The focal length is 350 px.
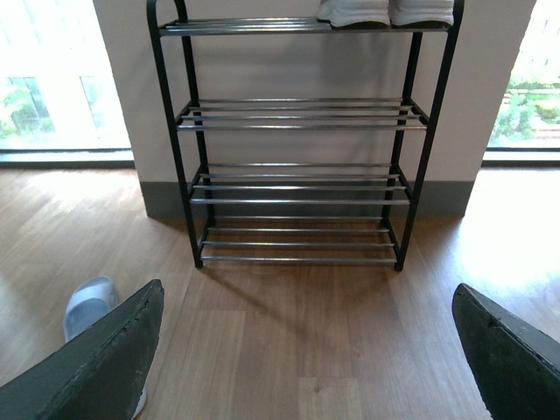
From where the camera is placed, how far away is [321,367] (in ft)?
2.099

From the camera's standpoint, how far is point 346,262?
0.871m

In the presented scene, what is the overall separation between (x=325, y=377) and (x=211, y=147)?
2.042ft

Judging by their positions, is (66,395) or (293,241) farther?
(293,241)

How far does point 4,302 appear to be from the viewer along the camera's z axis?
0.777m

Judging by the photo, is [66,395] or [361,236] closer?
[66,395]

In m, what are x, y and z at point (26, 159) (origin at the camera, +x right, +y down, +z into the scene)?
(-1.024, -0.220, 1.392)

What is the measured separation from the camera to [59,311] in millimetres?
756

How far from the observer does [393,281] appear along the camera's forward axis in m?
0.819

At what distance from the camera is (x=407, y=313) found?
73.8 centimetres

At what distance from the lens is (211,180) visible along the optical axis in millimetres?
978

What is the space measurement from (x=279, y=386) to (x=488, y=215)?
82.6 centimetres

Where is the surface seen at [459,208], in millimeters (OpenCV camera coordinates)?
(537, -16, 1037)

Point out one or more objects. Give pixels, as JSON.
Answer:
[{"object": "pale wall", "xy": [289, 70]}]

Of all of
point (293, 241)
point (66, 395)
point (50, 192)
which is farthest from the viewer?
point (50, 192)

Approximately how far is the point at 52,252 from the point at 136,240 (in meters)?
0.213

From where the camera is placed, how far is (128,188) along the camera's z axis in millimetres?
1218

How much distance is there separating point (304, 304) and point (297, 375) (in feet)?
0.547
